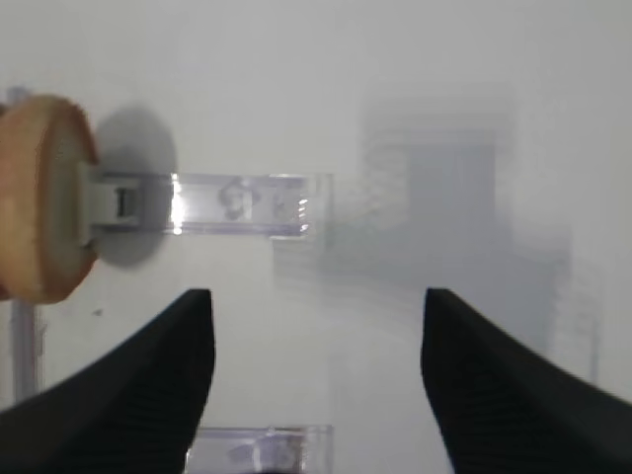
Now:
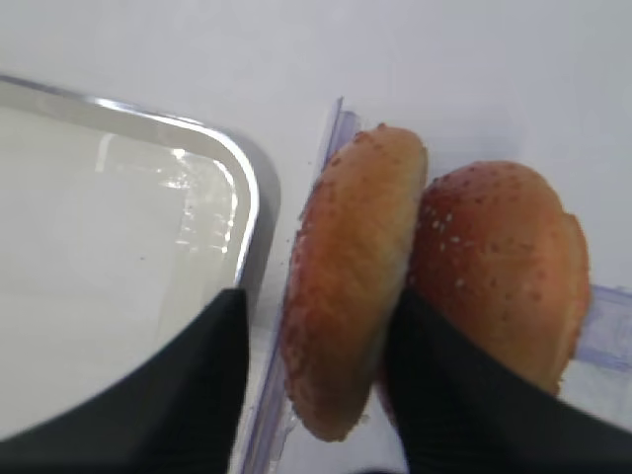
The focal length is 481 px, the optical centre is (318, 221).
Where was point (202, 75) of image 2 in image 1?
out of view
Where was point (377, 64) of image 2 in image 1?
[29, 46]
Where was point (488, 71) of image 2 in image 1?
[116, 32]
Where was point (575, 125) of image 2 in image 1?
[196, 59]
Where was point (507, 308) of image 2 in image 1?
out of view
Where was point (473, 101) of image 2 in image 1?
[110, 57]
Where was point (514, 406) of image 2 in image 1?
on the gripper
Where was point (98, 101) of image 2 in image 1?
out of view
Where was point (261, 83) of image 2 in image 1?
out of view
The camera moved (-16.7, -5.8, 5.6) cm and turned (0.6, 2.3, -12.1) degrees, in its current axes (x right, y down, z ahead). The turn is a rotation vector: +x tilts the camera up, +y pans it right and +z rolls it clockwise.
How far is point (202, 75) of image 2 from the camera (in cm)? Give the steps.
Match in image 1: out of view, so can't triangulate
Depth ≈ 19.5 cm
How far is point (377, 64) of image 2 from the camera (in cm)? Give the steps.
Match in image 1: (29, 46)
Lens distortion: small
Without the rotation = (29, 46) rotated by (-0.6, -2.3, 12.1) degrees = (48, -12)
Shift in x = 48 − 377 = -329 px
Pixels from centre = 48 − 318 = -270 px
Depth = (focal length × move right − pixels from centre × move ahead) / shift = (481 × (-16.7) − (-270) × 5.6) / (-329) = (-8032.7 − (-1512)) / (-329) = -6520.7 / (-329) = 19.8 cm
